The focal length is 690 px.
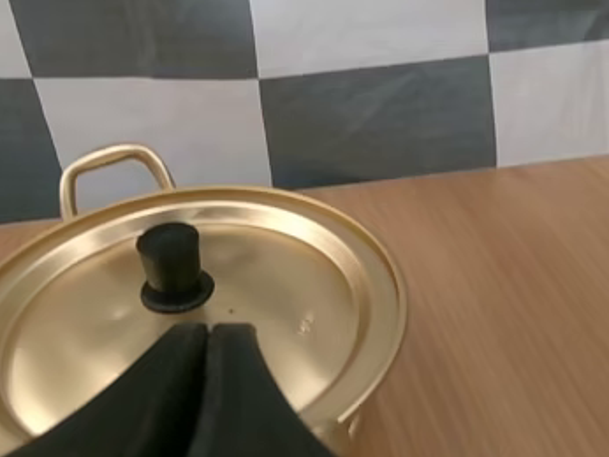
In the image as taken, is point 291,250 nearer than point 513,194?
Yes

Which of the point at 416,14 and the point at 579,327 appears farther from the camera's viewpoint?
the point at 416,14

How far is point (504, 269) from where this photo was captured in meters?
0.379

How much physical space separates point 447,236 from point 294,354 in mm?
198

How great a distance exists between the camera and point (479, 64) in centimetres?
45.7

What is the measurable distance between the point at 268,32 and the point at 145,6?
0.080 metres

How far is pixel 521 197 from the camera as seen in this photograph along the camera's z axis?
440 millimetres

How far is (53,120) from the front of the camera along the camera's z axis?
1.529 feet

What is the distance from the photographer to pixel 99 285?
11.13 inches

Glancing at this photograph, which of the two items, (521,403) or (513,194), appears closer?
(521,403)

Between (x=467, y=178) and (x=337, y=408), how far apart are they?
28.7cm

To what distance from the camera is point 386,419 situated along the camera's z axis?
0.298 meters

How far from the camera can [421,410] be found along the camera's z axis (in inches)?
11.83

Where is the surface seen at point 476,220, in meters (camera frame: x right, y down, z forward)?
(0.105, -0.005, 0.422)

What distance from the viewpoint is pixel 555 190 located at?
444 millimetres

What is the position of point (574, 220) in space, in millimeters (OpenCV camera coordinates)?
(162, -5, 415)

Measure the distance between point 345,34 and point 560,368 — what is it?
24.3 centimetres
